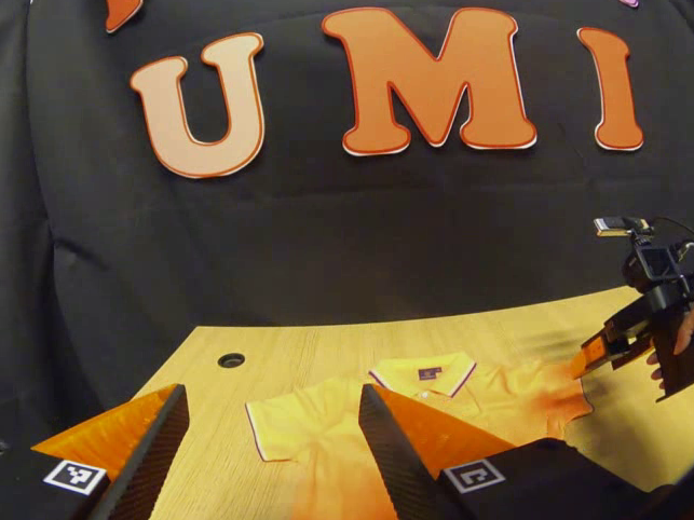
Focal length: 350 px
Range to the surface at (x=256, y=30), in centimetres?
Estimated at 43.1 centimetres.
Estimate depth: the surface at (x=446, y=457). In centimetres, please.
I'd say 9.2 centimetres.
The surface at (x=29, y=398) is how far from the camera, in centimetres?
41.6 centimetres or so.
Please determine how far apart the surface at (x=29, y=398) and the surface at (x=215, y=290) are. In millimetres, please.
About 494 millimetres, straight-line.
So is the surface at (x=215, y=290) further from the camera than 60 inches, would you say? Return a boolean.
false
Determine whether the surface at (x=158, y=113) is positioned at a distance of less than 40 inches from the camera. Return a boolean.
true
